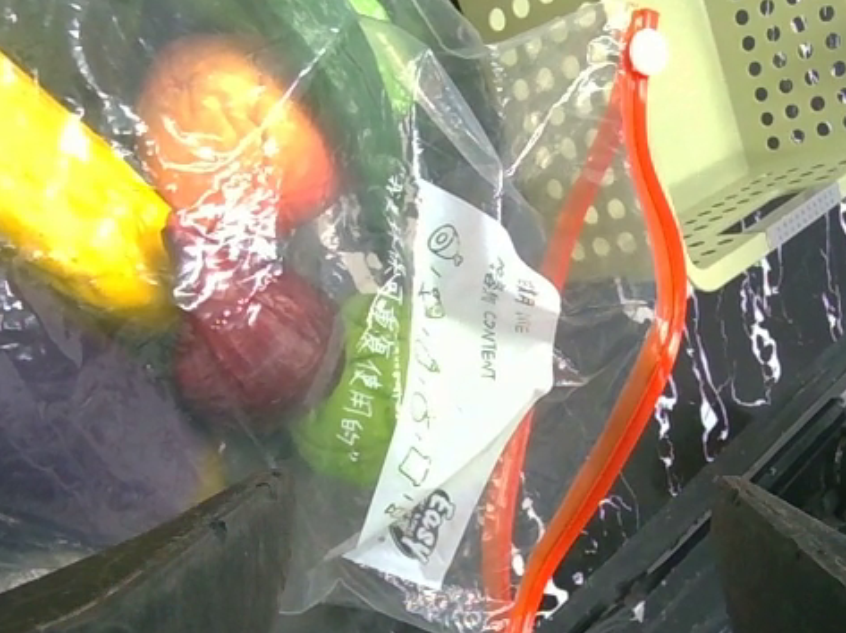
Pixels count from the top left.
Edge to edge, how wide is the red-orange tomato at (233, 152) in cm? 6.1
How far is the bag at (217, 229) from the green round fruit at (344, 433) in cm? 6.6
